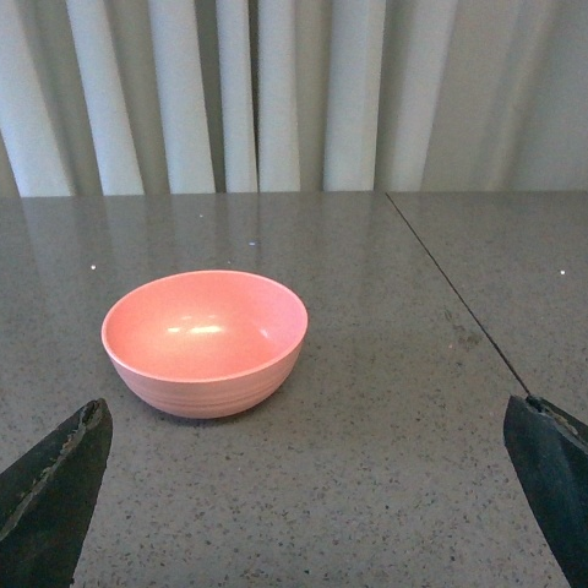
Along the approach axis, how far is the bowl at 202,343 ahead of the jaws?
About 0.237 m along the axis.

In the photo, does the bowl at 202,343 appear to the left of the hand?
Yes.

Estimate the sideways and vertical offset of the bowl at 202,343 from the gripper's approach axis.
It's 0.049 m to the left and 0.151 m down.

